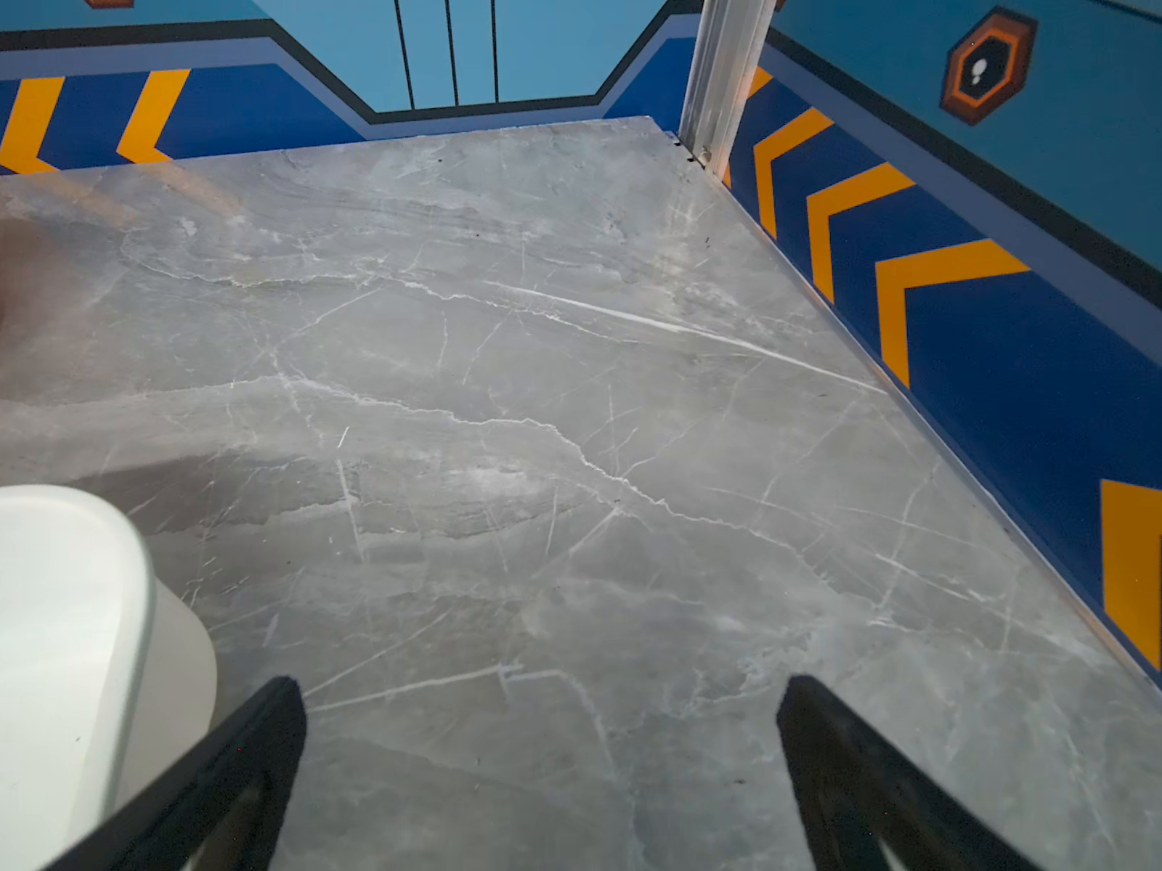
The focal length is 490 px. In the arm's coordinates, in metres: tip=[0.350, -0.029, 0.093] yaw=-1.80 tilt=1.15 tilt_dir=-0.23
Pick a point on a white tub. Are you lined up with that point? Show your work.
White tub: pixel (41, 666)
Spot straight below the gripper: (531, 758)
Offset right in the image ≈ -0.169 m
Offset up in the image ≈ 0.025 m
Image right, in the arm's axes = (cos(yaw), sin(yaw)) = (cos(-1.80), sin(-1.80)) = (-0.227, -0.974)
Image up, in the arm's axes = (-sin(yaw), cos(yaw)) = (0.974, -0.227)
Move = offset right × image right + offset up × image up = -0.169 × (-0.227, -0.974) + 0.025 × (0.974, -0.227) = (0.063, 0.159) m
Goal = tip + move = (0.350, -0.029) + (0.063, 0.159) = (0.413, 0.130) m
Distance to move = √(0.063² + 0.159²) = 0.171 m
Lined up (within 0.02 m)? 0.171 ≥ 0.02, so no
